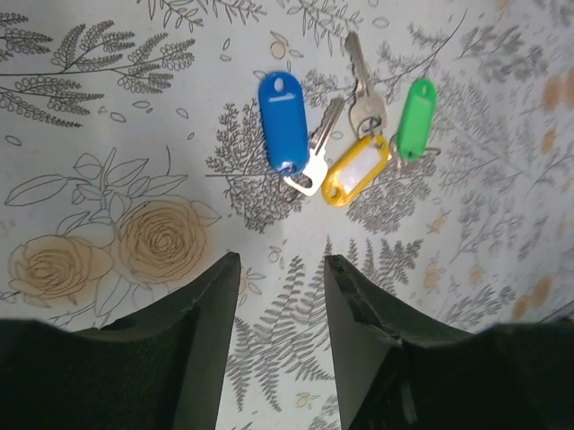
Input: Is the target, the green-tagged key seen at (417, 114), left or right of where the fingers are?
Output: Going by the photo, right.
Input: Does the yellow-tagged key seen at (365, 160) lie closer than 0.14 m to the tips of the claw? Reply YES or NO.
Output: YES
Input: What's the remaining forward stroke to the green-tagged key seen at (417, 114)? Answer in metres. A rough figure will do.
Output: Still 0.10 m.
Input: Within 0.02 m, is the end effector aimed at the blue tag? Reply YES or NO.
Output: NO
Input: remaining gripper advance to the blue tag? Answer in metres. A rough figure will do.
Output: Looks like 0.06 m.
